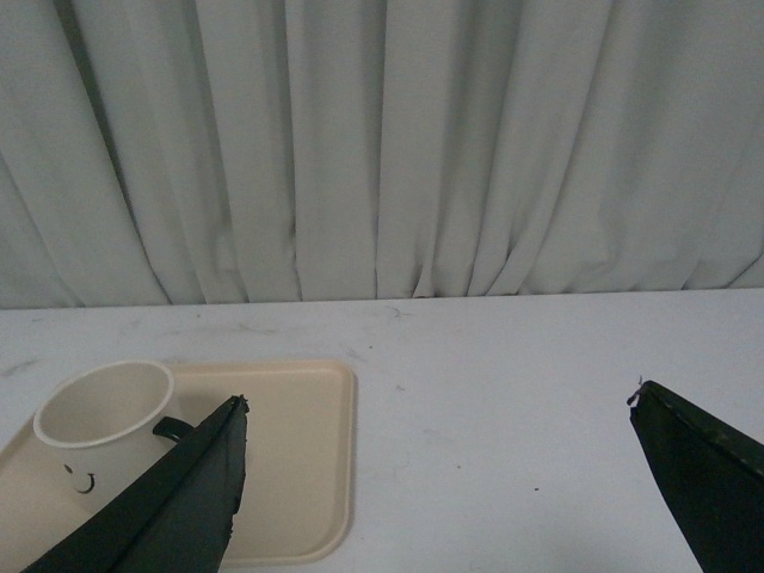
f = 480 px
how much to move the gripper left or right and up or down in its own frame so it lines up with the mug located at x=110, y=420 left by 236 millimetres / down by 221 millimetres
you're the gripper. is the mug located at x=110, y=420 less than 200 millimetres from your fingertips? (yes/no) no
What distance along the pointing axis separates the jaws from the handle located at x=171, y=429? 167 millimetres
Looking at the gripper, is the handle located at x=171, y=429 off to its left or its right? left
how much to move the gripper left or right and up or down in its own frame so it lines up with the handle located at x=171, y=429 left by 160 millimetres / down by 184 millimetres
